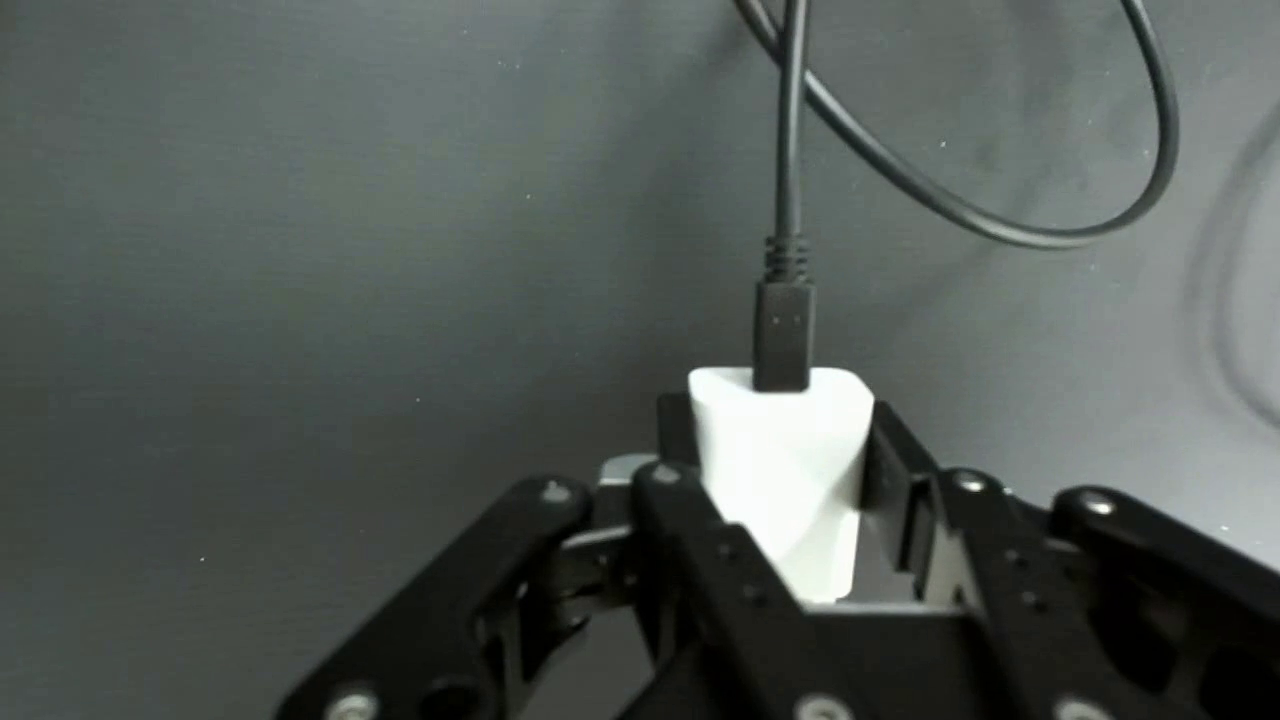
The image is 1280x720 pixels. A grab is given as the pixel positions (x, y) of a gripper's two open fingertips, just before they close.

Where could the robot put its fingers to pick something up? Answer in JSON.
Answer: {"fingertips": [[1000, 262], [1030, 191]]}

